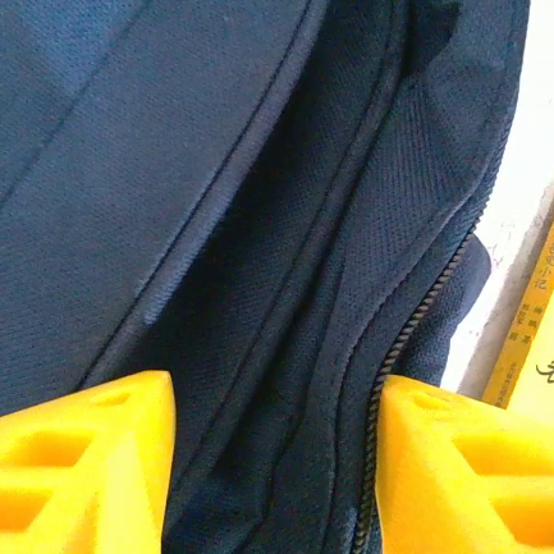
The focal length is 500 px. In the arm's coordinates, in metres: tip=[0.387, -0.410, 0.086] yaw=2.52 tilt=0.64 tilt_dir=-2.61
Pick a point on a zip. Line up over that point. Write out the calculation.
Zip: at (375, 387)
Spot straight below the gripper: (254, 385)
Gap right in the picture ≈ 0.016 m
Gap up in the picture ≈ 0.004 m
Picture right, in the arm's axes = (cos(yaw), sin(yaw)) = (cos(2.52), sin(2.52)) = (-0.813, 0.582)
Picture up, in the arm's axes = (-sin(yaw), cos(yaw)) = (-0.582, -0.813)
Move = gap right × picture right + gap up × picture up = 0.016 × (-0.813, 0.582) + 0.004 × (-0.582, -0.813) = (-0.015, 0.006) m
Target = tip + move = (0.387, -0.410) + (-0.015, 0.006) = (0.372, -0.404) m
Length of the move = √((-0.015)² + 0.006²) = 0.016 m
Already lined up (within 0.02 m)? 0.016 < 0.02, so yes
